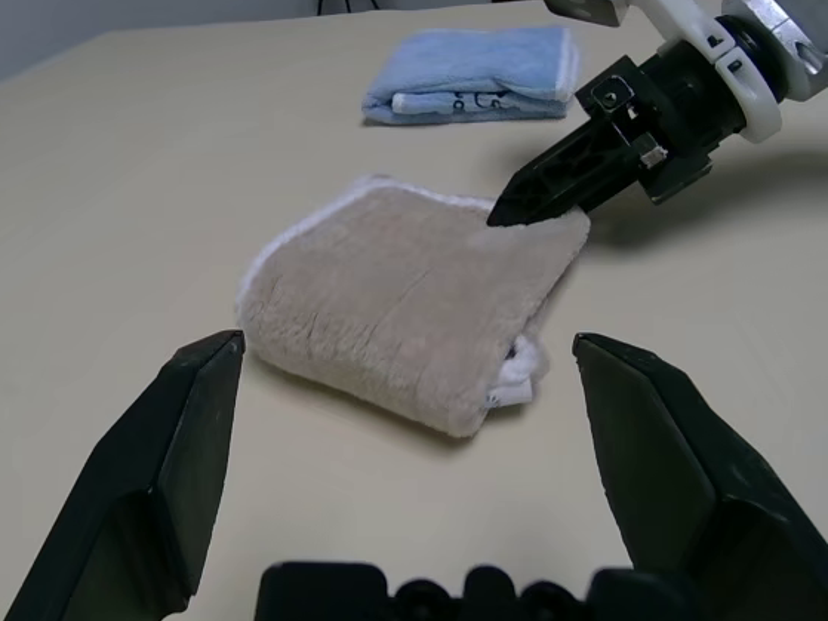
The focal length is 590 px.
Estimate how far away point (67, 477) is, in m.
0.258
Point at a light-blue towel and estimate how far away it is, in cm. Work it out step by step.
Position in the image: (448, 74)
Edges: (377, 78), (577, 73)
Apparent size = √((577 - 377)² + (78 - 73)²) = 200 px
Real size ≈ 15.7 cm
Depth = focal length · real size / apparent size = 590 · 15.7 / 200 = 46.3 cm
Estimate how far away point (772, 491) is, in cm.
7.1
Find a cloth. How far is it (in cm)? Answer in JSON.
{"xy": [391, 300], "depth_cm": 25.2}
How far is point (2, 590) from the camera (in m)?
0.220
